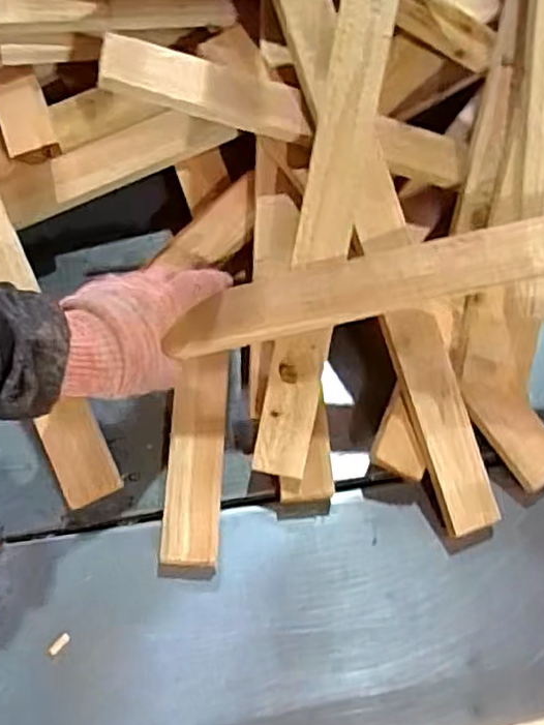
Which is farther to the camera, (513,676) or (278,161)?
(278,161)

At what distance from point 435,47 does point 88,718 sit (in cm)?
66.7

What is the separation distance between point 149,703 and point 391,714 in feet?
0.64

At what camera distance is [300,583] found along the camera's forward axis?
1.904 feet

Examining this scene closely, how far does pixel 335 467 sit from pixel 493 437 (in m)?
0.14

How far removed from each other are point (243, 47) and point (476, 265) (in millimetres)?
298

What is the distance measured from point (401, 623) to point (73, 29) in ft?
2.08

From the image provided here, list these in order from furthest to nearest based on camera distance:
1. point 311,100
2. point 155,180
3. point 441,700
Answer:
point 155,180
point 311,100
point 441,700

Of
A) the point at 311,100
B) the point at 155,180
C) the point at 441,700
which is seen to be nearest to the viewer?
the point at 441,700

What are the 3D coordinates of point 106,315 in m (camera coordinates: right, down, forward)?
(-0.126, -0.033, 0.519)

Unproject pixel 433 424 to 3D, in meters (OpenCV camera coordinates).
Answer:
(0.139, 0.057, 0.600)

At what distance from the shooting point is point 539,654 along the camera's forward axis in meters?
0.57

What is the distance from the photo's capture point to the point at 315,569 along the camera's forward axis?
1.925 feet

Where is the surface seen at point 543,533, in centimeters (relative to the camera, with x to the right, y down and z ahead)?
(24.2, 15.5, 61.5)

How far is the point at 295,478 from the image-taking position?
59.6cm

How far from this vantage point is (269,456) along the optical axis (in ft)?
1.93

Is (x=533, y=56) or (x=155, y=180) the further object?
(x=155, y=180)

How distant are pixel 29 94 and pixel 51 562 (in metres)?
0.45

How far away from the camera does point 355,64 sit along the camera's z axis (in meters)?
0.59

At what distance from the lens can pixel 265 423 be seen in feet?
1.94

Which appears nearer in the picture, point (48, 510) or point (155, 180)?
point (48, 510)

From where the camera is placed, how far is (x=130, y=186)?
27.57 inches

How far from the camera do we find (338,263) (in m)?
0.58
